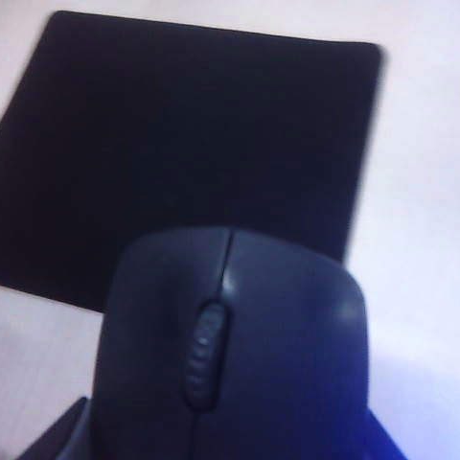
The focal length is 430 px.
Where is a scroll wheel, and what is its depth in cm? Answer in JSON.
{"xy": [204, 358], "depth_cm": 7.2}
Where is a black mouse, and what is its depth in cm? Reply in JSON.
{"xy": [232, 355], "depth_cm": 7.3}
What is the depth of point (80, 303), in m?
0.221
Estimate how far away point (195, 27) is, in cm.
26.4
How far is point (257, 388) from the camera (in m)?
0.071
